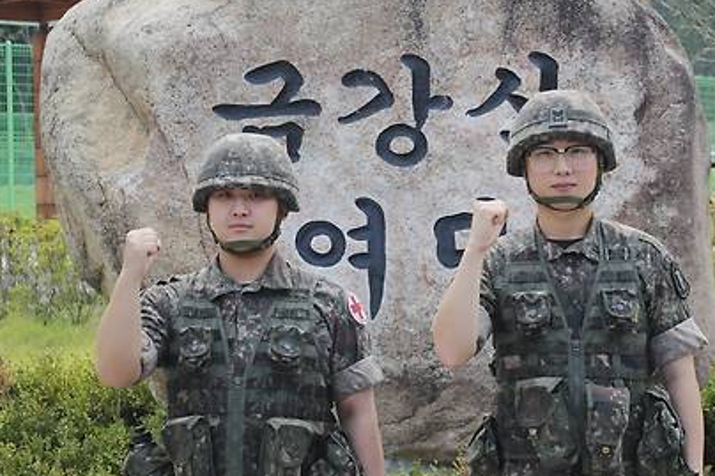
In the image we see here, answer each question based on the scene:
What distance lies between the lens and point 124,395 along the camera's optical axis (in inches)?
243

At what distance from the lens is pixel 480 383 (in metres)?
5.43

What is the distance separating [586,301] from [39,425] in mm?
3159

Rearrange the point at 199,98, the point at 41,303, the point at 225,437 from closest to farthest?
the point at 225,437, the point at 199,98, the point at 41,303

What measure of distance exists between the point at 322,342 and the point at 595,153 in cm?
72

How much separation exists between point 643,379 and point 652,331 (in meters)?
0.11

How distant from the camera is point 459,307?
304cm

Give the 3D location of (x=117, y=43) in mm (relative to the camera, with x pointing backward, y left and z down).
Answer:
(-5635, 893, -725)

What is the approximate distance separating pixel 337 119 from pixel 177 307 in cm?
242

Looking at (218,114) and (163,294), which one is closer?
(163,294)

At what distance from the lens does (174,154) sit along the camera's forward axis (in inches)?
215

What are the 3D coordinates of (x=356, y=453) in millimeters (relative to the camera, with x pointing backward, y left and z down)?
(-3185, 2, 454)

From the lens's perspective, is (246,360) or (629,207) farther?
(629,207)

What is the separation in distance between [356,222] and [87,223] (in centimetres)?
102

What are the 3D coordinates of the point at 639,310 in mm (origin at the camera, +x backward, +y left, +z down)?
(-3248, -610, 157)

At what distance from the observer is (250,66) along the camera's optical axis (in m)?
5.51

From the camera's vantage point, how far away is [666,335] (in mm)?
3290

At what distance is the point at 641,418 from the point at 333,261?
7.84 feet

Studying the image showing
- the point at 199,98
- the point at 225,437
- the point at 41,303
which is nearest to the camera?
the point at 225,437

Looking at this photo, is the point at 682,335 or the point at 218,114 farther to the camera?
the point at 218,114

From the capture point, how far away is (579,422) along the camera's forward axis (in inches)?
125

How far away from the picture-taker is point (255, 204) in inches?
125

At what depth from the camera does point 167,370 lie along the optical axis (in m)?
3.22
